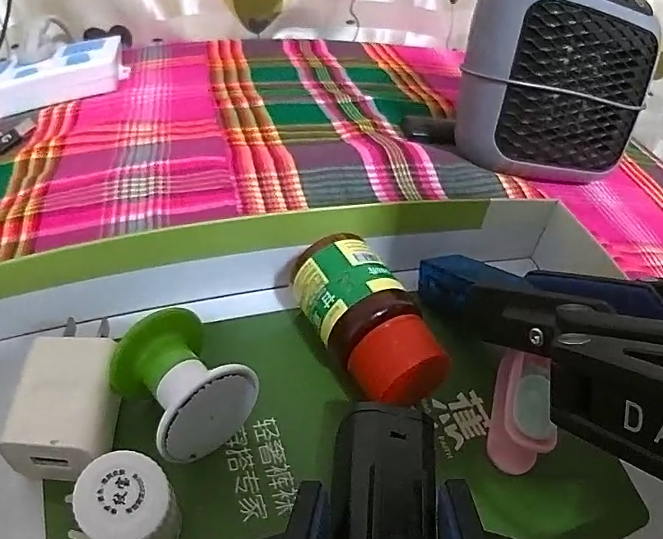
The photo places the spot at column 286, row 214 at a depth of 0.171 metres.
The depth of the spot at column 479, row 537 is 0.083 metres.
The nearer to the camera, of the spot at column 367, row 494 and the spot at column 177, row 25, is the spot at column 367, row 494.
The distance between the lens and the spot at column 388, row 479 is 0.117 metres.
